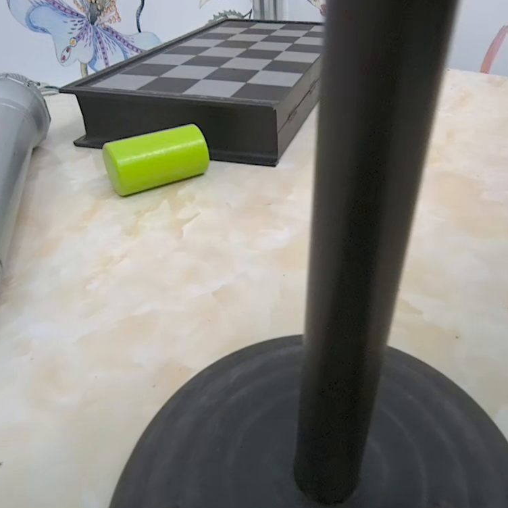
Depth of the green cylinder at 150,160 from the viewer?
about 11 inches

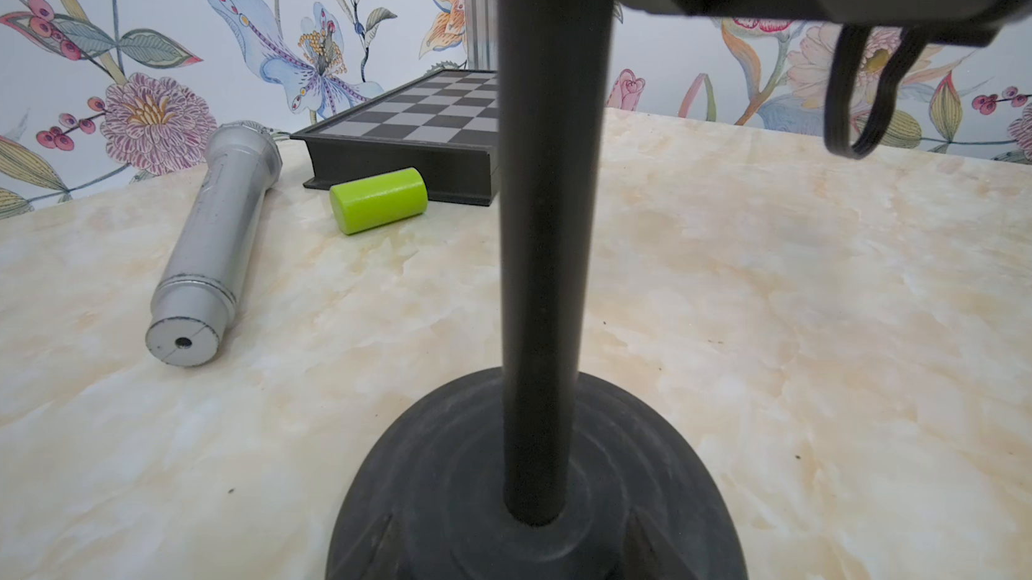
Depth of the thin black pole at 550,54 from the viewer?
about 2 inches

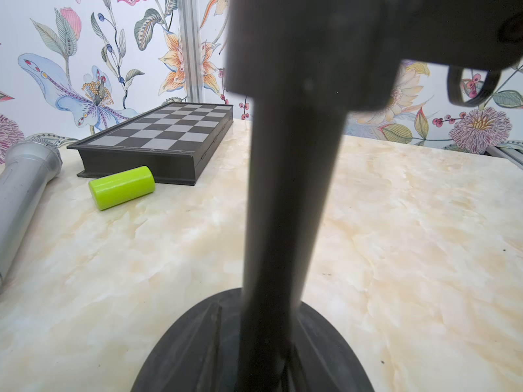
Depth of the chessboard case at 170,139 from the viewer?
about 12 inches

